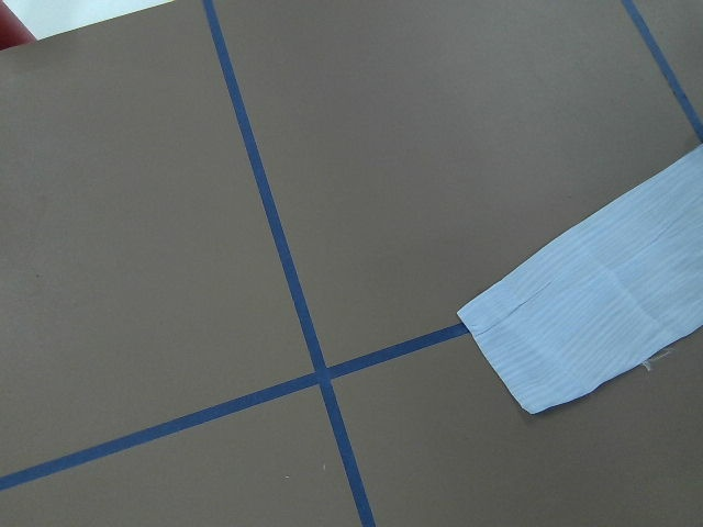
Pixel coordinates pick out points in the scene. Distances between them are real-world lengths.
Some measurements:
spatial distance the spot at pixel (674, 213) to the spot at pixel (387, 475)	0.334 m.
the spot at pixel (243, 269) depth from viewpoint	0.439 m.
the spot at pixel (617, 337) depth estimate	0.419 m.
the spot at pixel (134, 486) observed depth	0.396 m.
